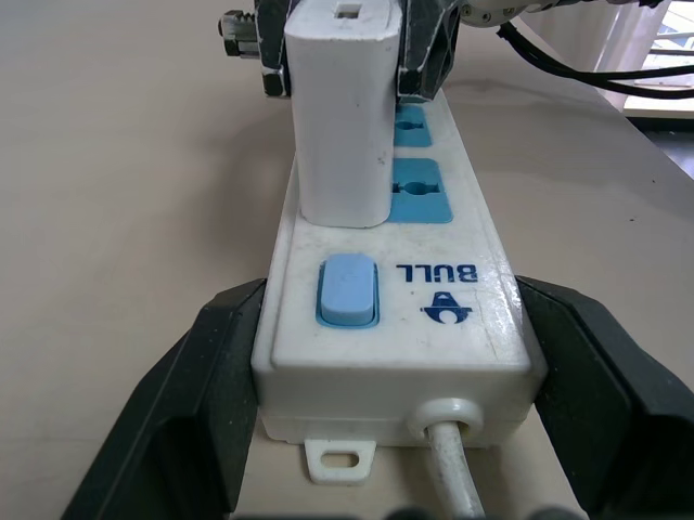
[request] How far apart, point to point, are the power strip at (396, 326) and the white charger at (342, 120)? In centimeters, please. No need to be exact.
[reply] The distance separating the power strip at (396, 326) and the white charger at (342, 120) is roughly 4 cm.
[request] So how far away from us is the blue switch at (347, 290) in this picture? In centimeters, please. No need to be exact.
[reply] The blue switch at (347, 290) sits 9 cm from the camera.
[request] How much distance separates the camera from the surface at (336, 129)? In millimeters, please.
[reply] From the lens, the surface at (336, 129) is about 89 mm away.
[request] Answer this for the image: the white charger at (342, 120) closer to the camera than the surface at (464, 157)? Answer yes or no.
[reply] yes
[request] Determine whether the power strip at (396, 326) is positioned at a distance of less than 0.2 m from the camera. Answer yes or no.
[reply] yes
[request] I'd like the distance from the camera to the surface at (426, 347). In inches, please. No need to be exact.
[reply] The camera is separated from the surface at (426, 347) by 3 in.
